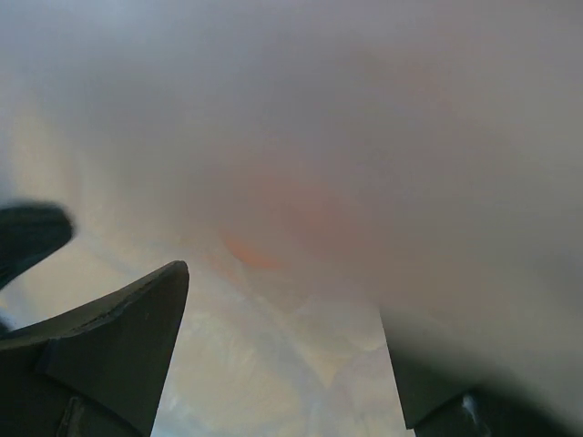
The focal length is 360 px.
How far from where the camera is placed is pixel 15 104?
1.030 ft

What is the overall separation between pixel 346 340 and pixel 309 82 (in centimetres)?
20.9

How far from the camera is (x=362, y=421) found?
0.308 meters

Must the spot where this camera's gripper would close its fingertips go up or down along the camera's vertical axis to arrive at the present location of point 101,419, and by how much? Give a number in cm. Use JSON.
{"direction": "down", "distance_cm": 2.7}

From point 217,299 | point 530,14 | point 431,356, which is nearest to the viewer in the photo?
point 431,356

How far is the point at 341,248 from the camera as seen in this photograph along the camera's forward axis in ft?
0.946

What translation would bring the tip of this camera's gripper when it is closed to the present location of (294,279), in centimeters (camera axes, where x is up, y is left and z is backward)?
(-2.9, -0.6, -14.9)

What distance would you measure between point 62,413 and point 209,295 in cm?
24.5

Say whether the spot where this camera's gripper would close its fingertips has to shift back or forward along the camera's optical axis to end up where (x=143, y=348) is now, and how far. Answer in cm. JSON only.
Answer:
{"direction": "back", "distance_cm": 4.3}

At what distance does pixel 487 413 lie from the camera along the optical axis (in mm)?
66

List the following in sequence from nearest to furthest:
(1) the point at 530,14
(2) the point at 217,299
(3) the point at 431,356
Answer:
(3) the point at 431,356 < (1) the point at 530,14 < (2) the point at 217,299

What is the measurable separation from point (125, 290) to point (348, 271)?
0.207 meters

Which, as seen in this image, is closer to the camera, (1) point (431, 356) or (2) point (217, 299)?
(1) point (431, 356)

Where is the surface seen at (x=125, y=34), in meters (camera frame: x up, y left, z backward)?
(0.152, 0.137, -0.289)

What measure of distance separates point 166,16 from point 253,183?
0.149 meters

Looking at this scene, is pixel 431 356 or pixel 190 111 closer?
pixel 431 356

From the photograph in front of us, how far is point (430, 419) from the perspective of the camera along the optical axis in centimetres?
9.2

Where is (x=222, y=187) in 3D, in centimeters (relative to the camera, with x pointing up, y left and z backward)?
(2.8, 5.8, -29.6)

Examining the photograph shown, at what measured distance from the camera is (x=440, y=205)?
0.891 ft

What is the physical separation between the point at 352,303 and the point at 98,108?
268mm

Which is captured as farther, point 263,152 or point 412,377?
point 263,152

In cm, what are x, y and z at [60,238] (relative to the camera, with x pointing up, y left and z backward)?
(-0.7, 10.2, -15.6)

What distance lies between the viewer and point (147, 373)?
4.25 inches

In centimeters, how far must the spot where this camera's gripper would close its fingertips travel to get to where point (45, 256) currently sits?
10.2

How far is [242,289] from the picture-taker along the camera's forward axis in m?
0.307

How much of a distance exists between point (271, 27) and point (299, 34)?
0.022 meters

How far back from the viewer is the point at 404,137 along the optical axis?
0.881 feet
